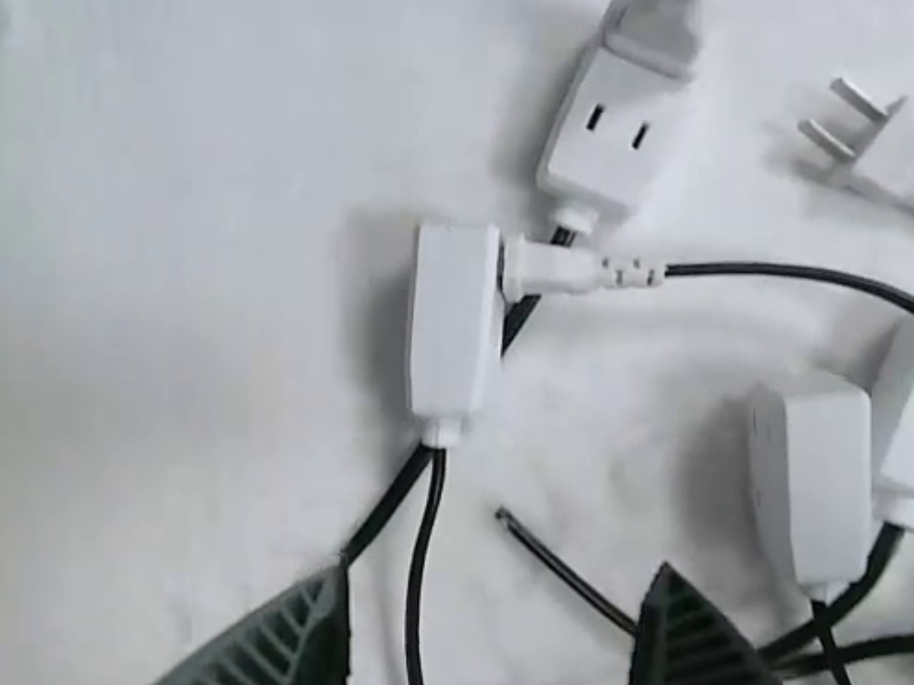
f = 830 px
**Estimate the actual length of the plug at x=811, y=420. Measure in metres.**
Measured end to end, the plug at x=811, y=420 is approximately 0.056 m.

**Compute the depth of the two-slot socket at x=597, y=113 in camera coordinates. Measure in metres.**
The distance between the lens and the two-slot socket at x=597, y=113 is 0.201 m.

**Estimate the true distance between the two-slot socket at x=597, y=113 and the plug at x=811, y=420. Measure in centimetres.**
A string stretched from the two-slot socket at x=597, y=113 to the plug at x=811, y=420 would measure 8.8 cm.

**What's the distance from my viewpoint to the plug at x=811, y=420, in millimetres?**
The camera is separated from the plug at x=811, y=420 by 190 mm.

